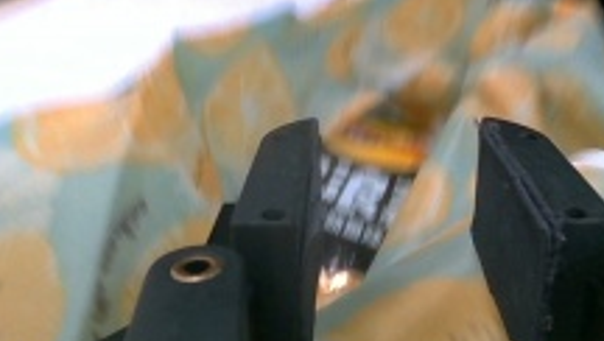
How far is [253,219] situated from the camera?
7.7 cm

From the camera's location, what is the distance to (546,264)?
0.242 ft

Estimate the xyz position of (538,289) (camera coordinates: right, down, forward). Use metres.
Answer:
(0.030, 0.015, 0.077)

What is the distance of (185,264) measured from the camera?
0.072 metres

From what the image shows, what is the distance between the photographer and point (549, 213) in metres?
0.075

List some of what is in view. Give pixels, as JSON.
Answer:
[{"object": "cloth", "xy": [99, 160]}]

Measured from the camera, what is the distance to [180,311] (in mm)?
64

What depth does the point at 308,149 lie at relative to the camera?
9.6 cm

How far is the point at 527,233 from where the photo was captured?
0.080 meters

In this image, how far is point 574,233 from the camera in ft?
0.235
